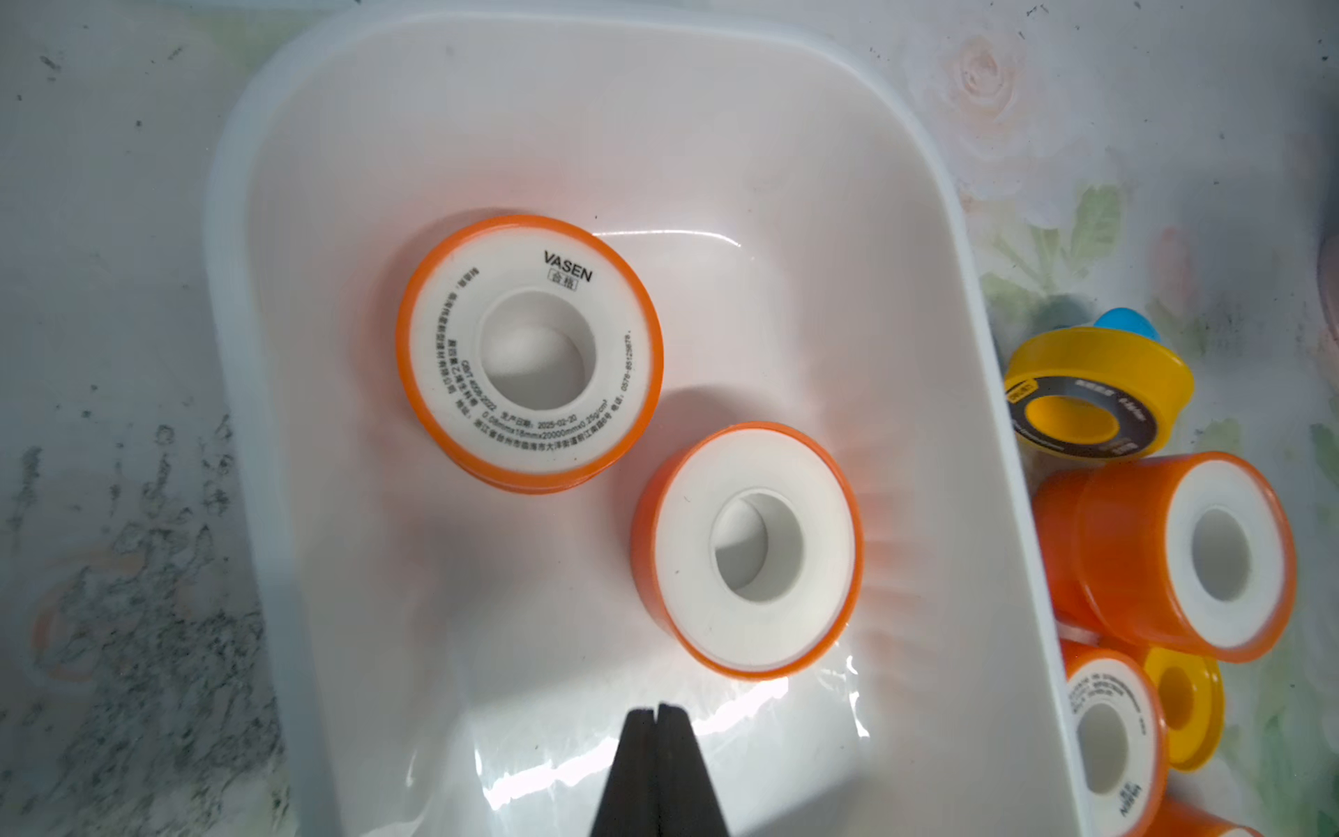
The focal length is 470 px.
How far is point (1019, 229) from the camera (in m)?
0.227
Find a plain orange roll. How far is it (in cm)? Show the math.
Location: (682, 551)
Opposite edges: (689, 448), (816, 661)
Apparent size = √((816 − 689)² + (661 − 448)²) = 248 px
Real size ≈ 7.1 cm
Depth = focal length × real size / apparent size = 470 × 7.1 / 248 = 13.5 cm
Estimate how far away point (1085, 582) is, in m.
0.190
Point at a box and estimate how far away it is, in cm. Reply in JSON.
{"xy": [580, 130], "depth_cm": 11.6}
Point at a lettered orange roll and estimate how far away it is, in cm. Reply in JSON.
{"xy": [1086, 689], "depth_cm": 18.8}
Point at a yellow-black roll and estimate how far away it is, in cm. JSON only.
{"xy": [1101, 354], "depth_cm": 17.4}
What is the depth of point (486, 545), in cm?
14.0
